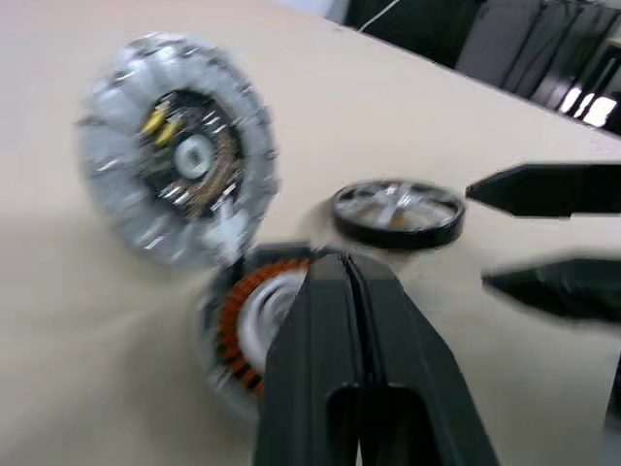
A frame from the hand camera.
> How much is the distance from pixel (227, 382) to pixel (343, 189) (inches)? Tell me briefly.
They're about 6.1 inches apart.
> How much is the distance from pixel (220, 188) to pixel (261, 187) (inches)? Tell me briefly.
They're about 0.9 inches apart.
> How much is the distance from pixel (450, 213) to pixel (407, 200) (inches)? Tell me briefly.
They're about 1.1 inches apart.
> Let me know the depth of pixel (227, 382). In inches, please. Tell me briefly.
5.6 inches, roughly.
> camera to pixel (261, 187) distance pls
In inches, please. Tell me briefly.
It's 7.3 inches away.
